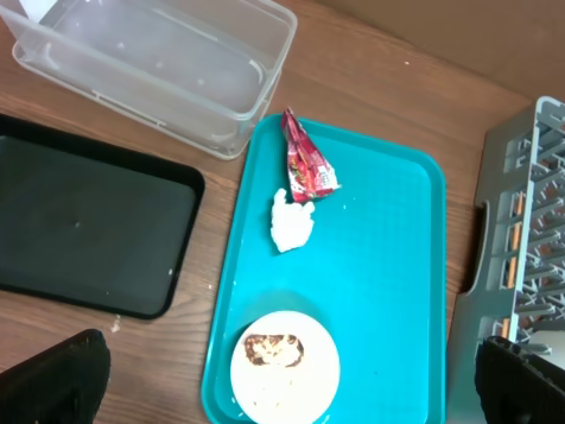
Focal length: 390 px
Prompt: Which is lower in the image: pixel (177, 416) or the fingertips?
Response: Pixel (177, 416).

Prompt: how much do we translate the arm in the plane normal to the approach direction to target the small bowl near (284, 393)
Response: 0.4 inches to the left; 11.8 inches down.

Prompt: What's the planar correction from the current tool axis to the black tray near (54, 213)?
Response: 11.0 inches to the left; 4.8 inches down.

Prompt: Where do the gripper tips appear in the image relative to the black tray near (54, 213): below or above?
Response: Below.

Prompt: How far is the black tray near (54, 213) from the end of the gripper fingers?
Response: Around 17.7 inches.

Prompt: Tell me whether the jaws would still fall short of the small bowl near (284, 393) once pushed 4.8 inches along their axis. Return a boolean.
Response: True

